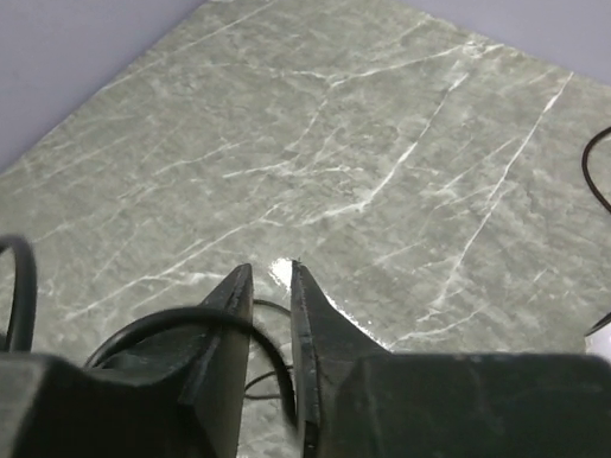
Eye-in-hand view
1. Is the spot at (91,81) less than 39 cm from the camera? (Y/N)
N
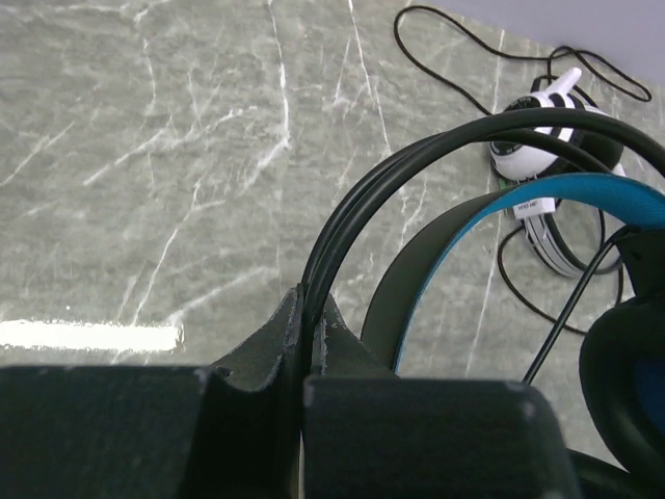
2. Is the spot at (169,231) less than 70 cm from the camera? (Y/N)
Y
